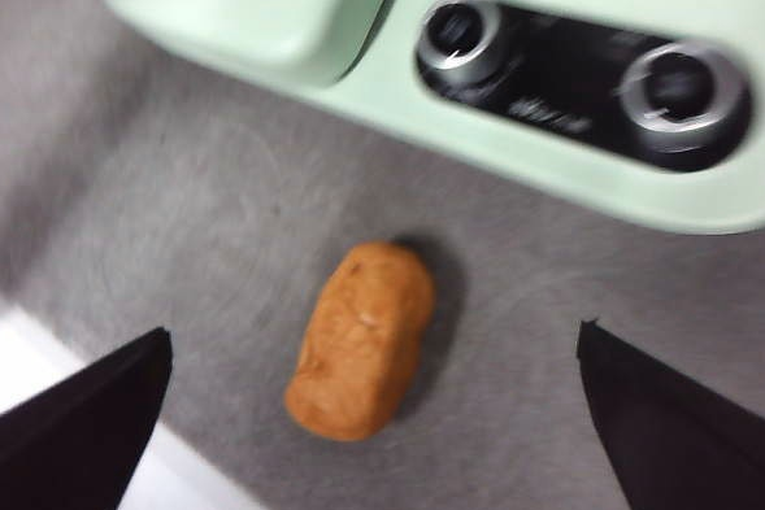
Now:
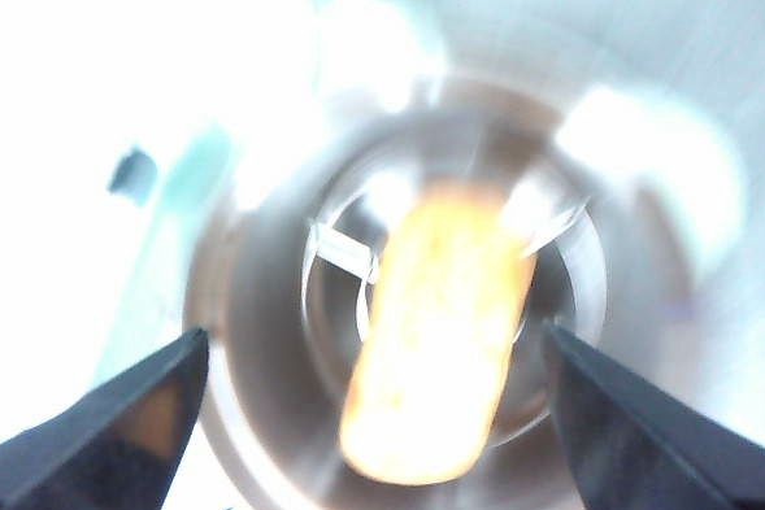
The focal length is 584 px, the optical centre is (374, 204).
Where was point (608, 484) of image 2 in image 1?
on the gripper
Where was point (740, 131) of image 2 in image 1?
out of view
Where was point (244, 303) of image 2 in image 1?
out of view
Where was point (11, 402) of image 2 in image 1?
out of view
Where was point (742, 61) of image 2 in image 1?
out of view
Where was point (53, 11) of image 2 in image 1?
out of view
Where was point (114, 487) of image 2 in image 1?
on the gripper
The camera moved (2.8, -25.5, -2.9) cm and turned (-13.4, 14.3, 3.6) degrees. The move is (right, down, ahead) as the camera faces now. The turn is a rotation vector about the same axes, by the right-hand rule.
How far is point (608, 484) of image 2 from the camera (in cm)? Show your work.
Match in image 1: it moves with the camera, so can't triangulate
Depth by eye ≈ 9.4 cm
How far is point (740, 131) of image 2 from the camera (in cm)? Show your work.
Match in image 1: out of view, so can't triangulate
Depth by eye ≈ 26.4 cm
